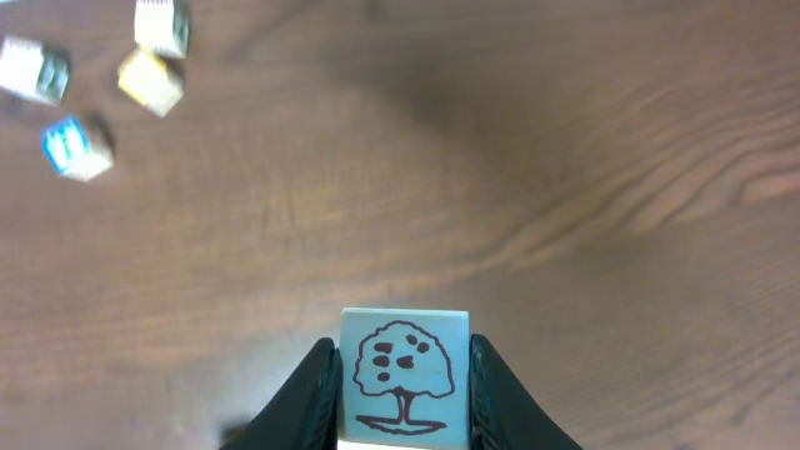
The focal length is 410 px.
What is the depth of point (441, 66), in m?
0.367
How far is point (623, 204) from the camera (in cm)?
35.9
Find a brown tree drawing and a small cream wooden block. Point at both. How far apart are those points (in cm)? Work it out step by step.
Brown tree drawing: at (404, 368), depth ≈ 8.7 cm
Small cream wooden block: at (151, 83), depth ≈ 32.9 cm
Gap in the image plane ≈ 24.8 cm
Depth gap = 32.9 - 8.7 = 24.2 cm
Straight-line distance = √(gap in the image plane² + depth gap²) = √(24.8² + 24.2²) = 34.7 cm
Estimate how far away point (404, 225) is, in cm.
35.3
